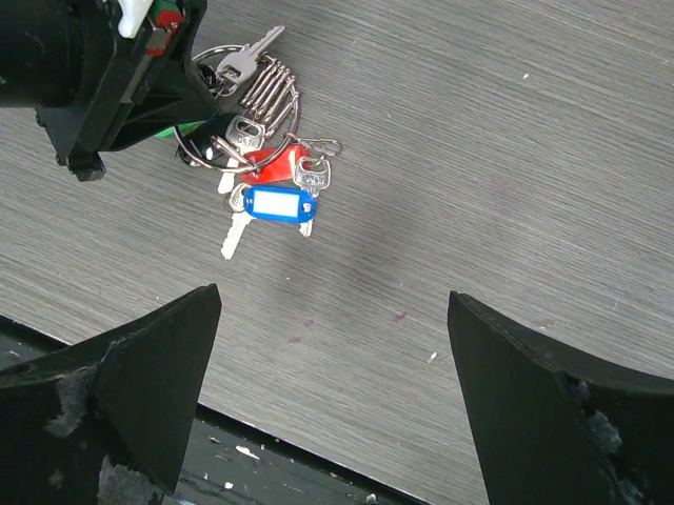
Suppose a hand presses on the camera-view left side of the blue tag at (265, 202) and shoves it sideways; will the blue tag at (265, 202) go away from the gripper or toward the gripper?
toward the gripper

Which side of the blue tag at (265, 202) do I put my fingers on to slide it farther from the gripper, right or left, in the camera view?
right

